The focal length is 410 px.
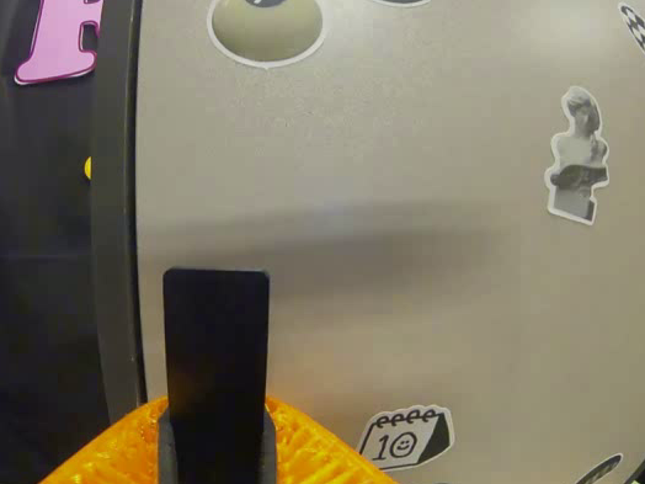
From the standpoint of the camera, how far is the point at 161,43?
0.438 ft

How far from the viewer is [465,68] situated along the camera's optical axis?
14.0 centimetres

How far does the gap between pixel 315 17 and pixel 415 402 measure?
0.180 meters

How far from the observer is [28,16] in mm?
494

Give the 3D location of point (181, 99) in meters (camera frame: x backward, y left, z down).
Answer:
(-0.136, 0.052, -0.063)

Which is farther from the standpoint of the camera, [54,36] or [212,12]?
[54,36]

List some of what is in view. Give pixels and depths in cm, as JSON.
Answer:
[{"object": "door handle", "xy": [216, 398], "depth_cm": 10.1}]

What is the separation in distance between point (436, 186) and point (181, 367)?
0.367ft

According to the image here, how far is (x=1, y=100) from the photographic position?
1.645 feet

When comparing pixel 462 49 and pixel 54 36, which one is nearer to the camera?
pixel 462 49

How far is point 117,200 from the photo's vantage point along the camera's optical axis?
0.135m

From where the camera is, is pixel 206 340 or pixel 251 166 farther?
pixel 251 166

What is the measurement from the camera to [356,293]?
14.5 cm

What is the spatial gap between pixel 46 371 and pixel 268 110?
28.26 inches

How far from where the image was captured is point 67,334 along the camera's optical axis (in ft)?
1.873

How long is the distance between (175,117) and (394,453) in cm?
18.6

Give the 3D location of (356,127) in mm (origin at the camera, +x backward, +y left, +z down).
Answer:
(-141, -14, -47)

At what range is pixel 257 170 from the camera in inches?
5.49
